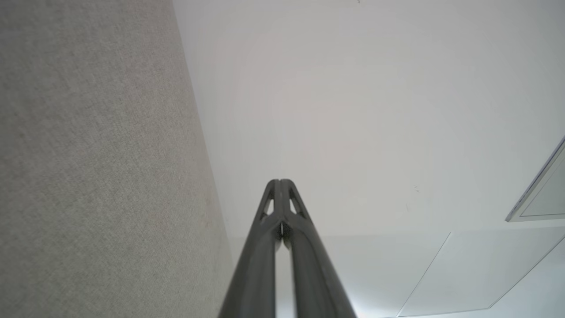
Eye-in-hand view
Q1. Is point 123,228 in front of point 207,231, as seen from the camera?
A1. Yep.

Q2. Depth estimate for point 80,154, please. Give it in m.
A2. 0.152 m or so.

Q3. Now find how far point 53,224 is from point 80,154. Give it in m.
A3. Best guess: 0.049 m.

Q4. Camera-to-point 77,207 range (m)?
A4. It's about 0.149 m away.

Q5. Tell me the distance from the viewpoint to point 53,274. Give it in m.
A5. Estimated at 0.132 m.

Q6. Work out how far point 53,224 is from the camera's viewpoint. Give it in m.
A6. 0.133 m from the camera.

Q7. Camera-to-point 37,210 range (m)?
A7. Roughly 0.124 m from the viewpoint.

